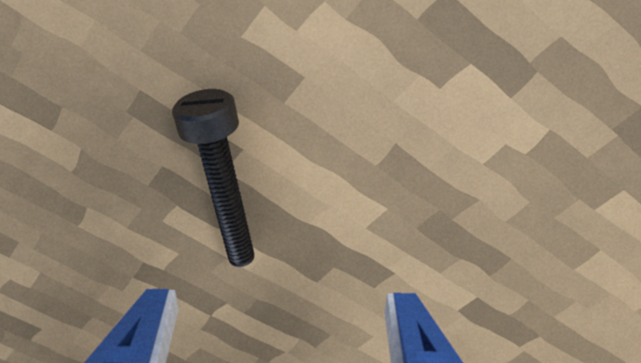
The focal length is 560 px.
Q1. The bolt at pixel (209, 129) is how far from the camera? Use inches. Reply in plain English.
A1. The camera depth at the bolt at pixel (209, 129) is 5.1 inches.

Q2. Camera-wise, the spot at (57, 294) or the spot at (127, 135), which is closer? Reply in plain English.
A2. Between the spot at (57, 294) and the spot at (127, 135), the one that comes first in depth is the spot at (127, 135).

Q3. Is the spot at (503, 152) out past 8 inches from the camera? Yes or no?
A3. No

